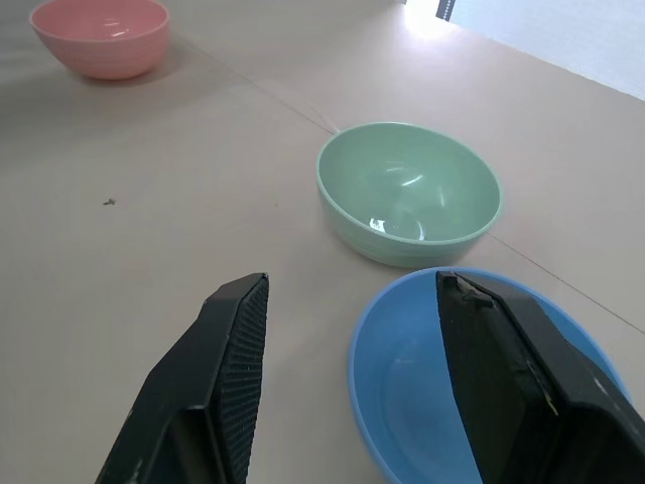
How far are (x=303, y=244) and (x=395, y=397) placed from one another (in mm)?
133

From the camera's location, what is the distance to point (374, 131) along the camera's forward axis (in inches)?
12.41

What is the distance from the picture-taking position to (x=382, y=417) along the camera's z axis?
0.202 metres

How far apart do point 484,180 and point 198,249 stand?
22.1 cm

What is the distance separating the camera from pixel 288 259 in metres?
0.291

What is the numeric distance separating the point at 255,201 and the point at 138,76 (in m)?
0.240

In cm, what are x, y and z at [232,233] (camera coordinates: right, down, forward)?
(-6.3, -0.5, 30.1)

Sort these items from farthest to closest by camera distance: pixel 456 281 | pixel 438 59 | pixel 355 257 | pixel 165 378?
pixel 438 59
pixel 355 257
pixel 456 281
pixel 165 378

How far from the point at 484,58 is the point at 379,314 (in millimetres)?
548

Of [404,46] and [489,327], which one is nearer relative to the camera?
[489,327]

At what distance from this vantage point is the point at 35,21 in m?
0.386

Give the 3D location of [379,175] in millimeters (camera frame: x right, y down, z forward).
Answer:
(53, -54, 330)

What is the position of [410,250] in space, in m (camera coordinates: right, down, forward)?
(0.058, 0.006, 0.243)

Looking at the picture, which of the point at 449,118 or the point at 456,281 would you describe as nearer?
the point at 456,281

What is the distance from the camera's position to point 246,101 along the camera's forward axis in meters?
0.431

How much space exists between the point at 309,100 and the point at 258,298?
0.394 meters

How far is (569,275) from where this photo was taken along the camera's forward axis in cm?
31.1

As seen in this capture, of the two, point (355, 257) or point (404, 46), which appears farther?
point (404, 46)

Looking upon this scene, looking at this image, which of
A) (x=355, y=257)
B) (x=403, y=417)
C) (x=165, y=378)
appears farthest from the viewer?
(x=355, y=257)

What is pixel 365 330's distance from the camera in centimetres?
19.5

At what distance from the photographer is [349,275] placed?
0.289m

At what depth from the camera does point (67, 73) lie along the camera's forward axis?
42.9 cm

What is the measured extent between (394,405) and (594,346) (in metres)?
0.108
